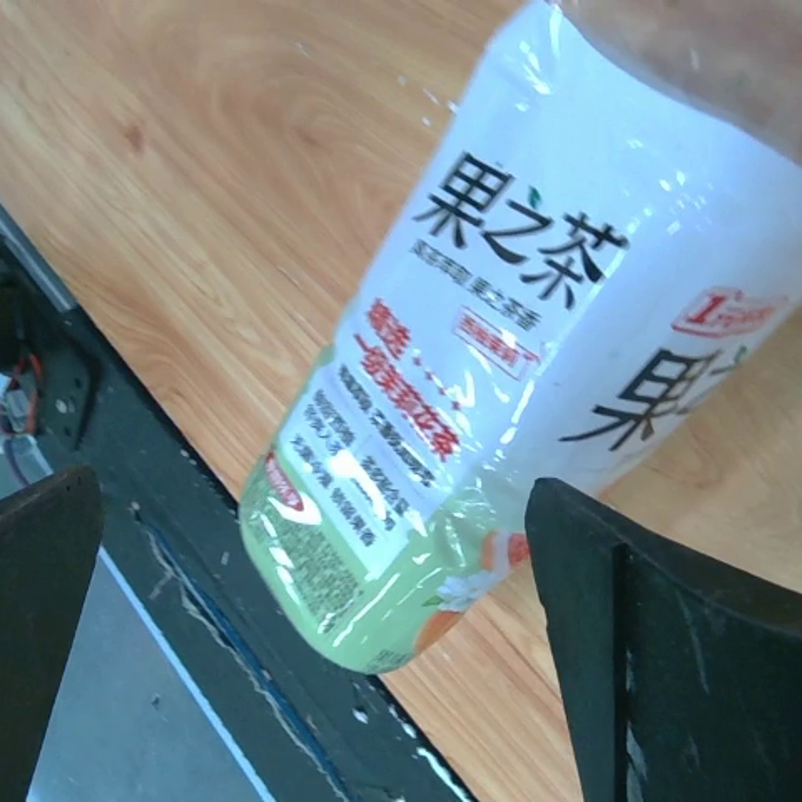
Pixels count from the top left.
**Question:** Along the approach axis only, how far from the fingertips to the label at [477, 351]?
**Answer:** Something like 0.027 metres.

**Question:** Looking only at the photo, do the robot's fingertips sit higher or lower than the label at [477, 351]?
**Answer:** The robot's fingertips are lower in the photo.

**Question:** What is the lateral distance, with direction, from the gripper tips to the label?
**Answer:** That's 0.036 metres to the right.

